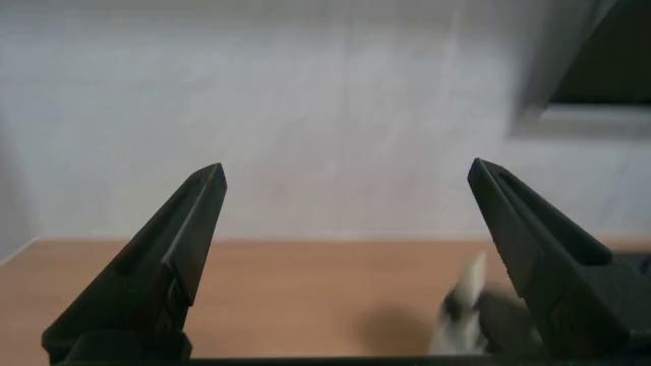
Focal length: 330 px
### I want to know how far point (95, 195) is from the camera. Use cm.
Somewhere near 82 cm.

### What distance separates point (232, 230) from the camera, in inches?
Somewhere near 36 in.

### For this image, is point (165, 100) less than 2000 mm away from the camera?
yes

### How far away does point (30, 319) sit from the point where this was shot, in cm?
58 cm or so.

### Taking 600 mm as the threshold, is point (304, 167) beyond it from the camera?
yes

